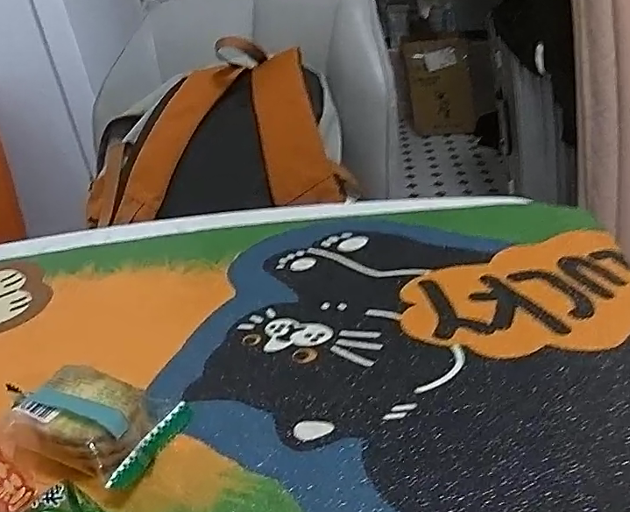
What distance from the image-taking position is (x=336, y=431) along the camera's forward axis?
27.7 centimetres

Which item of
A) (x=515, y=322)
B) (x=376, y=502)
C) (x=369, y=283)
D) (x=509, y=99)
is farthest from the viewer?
(x=509, y=99)

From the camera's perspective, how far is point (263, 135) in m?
0.75

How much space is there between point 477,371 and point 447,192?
6.838ft

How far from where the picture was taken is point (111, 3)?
1252 millimetres

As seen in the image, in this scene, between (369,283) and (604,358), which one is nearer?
(604,358)

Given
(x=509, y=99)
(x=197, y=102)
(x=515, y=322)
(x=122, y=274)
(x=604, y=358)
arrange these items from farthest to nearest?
(x=509, y=99)
(x=197, y=102)
(x=122, y=274)
(x=515, y=322)
(x=604, y=358)

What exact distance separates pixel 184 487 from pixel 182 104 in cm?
64.9

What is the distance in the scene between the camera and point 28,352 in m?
0.37

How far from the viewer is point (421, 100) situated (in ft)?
9.07

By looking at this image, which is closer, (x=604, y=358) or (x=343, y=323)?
(x=604, y=358)

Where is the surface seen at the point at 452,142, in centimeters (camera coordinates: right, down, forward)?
(60.3, -50.1, 278.2)

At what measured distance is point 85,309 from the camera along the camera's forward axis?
1.355 ft

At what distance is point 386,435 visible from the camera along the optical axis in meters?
0.27

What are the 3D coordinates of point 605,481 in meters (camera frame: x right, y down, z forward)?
(0.119, 0.081, 0.230)

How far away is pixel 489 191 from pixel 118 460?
217.7 cm

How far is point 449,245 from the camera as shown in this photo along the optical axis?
0.42 meters

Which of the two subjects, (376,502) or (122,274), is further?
(122,274)

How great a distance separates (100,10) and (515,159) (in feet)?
3.76

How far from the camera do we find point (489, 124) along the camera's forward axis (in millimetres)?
2776

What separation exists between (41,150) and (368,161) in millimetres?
668

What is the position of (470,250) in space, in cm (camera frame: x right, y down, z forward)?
(9.9, -0.6, 40.7)

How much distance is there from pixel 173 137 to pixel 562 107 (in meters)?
1.15
